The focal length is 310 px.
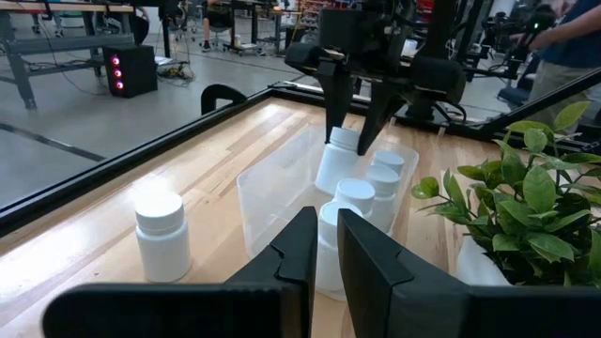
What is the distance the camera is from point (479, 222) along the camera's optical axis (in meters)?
0.210

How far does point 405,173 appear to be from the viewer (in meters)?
0.350

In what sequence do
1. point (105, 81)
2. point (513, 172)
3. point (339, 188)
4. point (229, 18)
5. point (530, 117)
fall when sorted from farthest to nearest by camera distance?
1. point (229, 18)
2. point (105, 81)
3. point (530, 117)
4. point (339, 188)
5. point (513, 172)

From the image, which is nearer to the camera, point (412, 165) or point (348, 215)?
point (348, 215)

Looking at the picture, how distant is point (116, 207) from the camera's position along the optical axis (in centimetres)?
34.1

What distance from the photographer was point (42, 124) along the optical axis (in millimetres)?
2490

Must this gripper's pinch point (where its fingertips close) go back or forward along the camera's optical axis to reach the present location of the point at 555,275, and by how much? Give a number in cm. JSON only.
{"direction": "forward", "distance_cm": 7.7}

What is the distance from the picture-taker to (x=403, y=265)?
0.217ft

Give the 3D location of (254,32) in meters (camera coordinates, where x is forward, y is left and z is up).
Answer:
(4.719, 0.756, 2.173)

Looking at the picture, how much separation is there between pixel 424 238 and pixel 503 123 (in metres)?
0.452

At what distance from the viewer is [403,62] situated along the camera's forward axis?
306 millimetres

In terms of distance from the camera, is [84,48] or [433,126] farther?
[84,48]

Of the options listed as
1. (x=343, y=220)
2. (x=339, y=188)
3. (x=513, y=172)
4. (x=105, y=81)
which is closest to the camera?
(x=343, y=220)

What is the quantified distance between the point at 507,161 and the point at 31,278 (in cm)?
38.8

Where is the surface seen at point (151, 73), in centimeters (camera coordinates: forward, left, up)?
(338.9, 169.3, 110.2)

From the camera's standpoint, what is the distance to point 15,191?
1.733 metres

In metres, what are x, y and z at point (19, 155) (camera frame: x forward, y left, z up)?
(2.054, 1.934, 0.113)

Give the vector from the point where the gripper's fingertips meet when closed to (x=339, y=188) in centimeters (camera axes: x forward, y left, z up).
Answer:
(17.0, -2.4, 0.4)

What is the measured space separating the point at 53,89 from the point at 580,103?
13.777 feet

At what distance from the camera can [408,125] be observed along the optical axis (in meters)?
0.691

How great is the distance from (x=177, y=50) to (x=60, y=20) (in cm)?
177.5

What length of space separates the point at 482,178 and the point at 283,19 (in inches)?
202.12

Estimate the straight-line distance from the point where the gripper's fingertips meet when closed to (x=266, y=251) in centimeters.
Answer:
4.1

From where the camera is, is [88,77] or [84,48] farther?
[88,77]

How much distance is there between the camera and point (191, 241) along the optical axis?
0.307m

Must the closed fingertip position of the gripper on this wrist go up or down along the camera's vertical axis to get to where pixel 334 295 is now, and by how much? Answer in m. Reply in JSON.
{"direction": "down", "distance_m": 0.088}

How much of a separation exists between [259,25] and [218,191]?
504.8 centimetres
